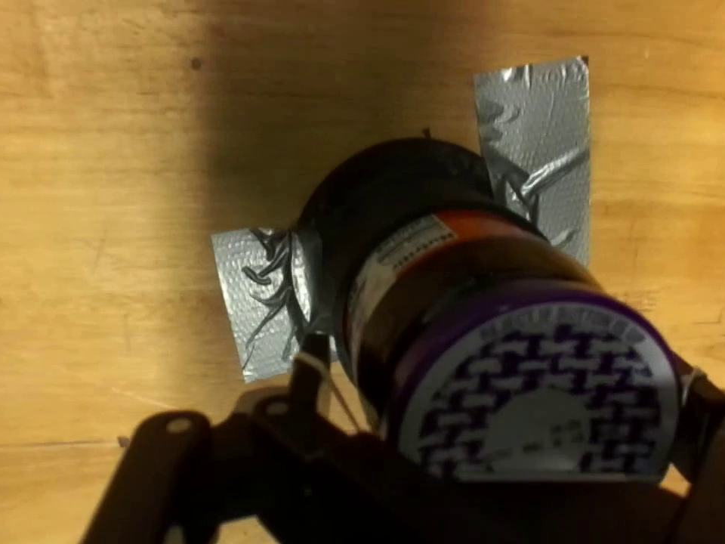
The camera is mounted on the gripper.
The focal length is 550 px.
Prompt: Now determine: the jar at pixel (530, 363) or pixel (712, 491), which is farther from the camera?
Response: the jar at pixel (530, 363)

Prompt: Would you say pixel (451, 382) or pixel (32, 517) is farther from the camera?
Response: pixel (32, 517)

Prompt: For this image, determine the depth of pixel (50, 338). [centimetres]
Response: 23.5 cm

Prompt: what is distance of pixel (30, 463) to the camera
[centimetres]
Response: 25.2 cm

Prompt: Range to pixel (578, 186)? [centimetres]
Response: 23.9 cm

